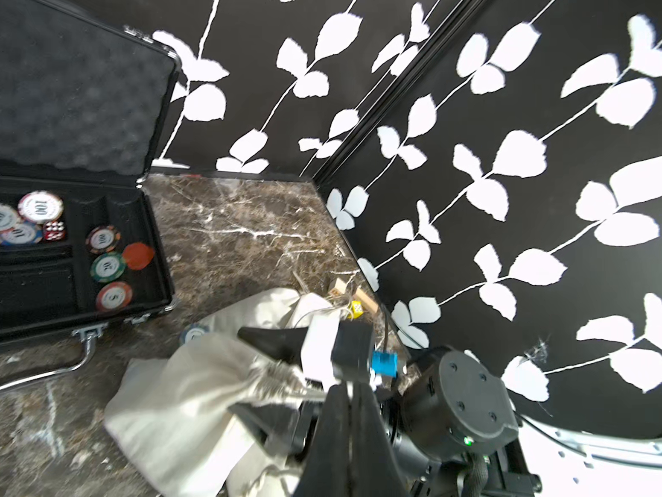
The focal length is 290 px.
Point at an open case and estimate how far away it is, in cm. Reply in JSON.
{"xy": [156, 268], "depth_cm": 43.0}
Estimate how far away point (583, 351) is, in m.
0.61
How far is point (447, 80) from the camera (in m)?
0.72
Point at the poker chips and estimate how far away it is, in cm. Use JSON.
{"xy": [15, 222], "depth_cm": 35.5}
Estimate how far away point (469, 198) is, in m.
0.71
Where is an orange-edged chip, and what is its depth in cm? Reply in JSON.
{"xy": [112, 295], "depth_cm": 37.6}
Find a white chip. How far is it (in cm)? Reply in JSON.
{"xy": [41, 205], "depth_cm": 37.4}
